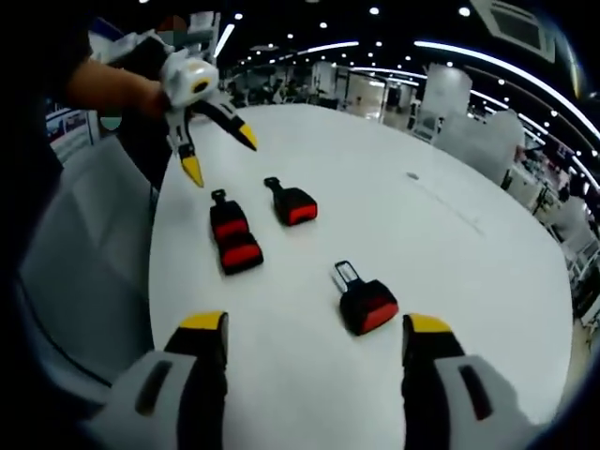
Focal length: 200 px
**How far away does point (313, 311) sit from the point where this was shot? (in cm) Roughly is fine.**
20 centimetres

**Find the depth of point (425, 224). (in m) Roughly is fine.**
0.32 metres

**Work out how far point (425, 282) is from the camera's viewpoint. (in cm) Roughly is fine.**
22 centimetres

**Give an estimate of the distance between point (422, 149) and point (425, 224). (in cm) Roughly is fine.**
64 centimetres

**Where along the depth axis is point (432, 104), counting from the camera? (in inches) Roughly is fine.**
136 inches

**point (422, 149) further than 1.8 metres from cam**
no

